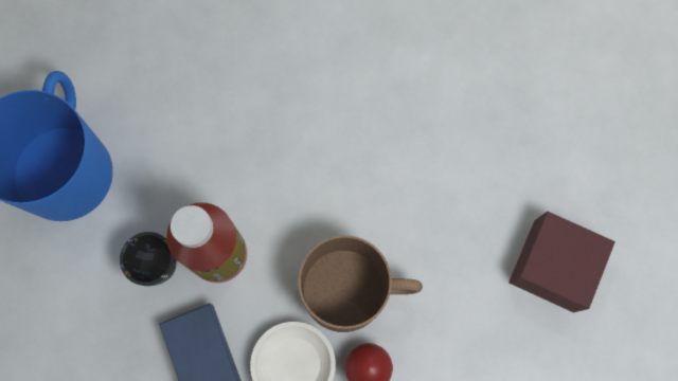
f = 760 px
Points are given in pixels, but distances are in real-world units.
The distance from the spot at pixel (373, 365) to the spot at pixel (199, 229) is 7.8 inches.
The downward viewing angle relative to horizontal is 77°.
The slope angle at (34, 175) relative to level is 0°.
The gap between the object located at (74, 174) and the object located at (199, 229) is 3.6 inches.
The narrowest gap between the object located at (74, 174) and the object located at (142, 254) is 2.2 inches.
